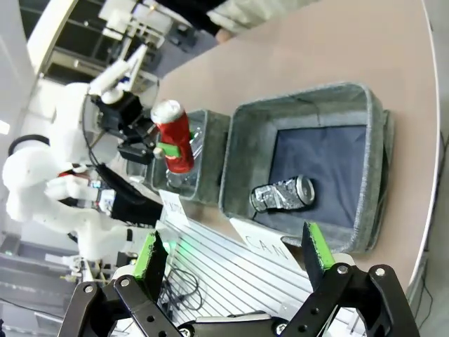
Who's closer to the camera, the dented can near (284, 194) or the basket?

The dented can.

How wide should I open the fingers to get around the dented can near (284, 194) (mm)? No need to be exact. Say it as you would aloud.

Forty-nine millimetres.

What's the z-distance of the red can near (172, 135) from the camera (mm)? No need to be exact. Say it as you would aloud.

Three hundred ninety-three millimetres.

